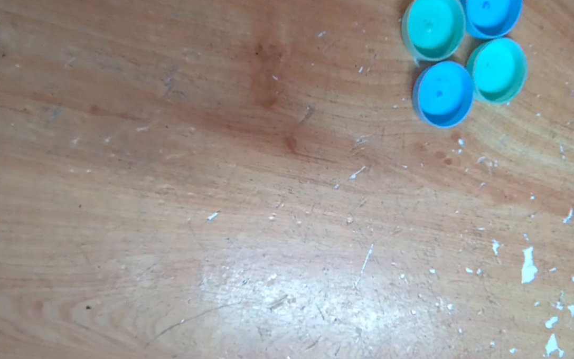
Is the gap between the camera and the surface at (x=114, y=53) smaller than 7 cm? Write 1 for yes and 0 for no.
0
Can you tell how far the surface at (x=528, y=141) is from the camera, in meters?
0.164
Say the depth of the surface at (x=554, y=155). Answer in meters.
0.166
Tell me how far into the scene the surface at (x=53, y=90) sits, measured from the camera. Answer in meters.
0.146
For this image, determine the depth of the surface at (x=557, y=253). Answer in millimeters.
177
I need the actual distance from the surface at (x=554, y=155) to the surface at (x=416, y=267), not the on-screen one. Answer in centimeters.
8.9
